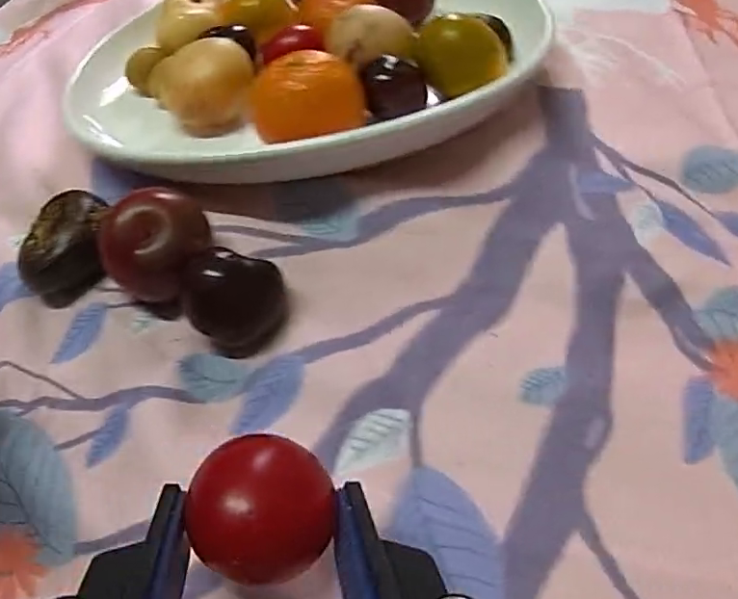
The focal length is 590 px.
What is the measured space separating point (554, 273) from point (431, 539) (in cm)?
9.7

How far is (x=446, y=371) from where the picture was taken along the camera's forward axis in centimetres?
17.0

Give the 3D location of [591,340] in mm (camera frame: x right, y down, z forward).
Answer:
(68, 11, 170)

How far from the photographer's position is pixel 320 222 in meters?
0.220

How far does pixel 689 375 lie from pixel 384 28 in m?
0.191

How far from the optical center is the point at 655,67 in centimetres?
27.7

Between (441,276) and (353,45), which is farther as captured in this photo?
(353,45)

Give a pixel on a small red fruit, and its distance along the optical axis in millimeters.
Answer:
(260,508), 99 millimeters

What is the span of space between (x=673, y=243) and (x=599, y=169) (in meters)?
0.048

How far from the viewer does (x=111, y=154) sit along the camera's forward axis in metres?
0.219

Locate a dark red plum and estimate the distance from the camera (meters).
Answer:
[152,241], 0.180 meters

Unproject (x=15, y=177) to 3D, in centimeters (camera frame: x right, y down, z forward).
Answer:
(-18.8, -7.1, 27.7)

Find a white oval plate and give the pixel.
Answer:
(118,133)

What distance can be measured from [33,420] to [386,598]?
0.478 ft

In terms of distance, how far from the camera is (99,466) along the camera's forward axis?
15.6 centimetres

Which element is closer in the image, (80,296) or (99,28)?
(80,296)

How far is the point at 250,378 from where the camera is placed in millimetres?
175

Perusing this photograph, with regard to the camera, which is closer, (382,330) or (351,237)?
(382,330)

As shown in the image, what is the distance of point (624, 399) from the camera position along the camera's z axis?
0.155 meters

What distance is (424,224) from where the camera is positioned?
0.211 metres
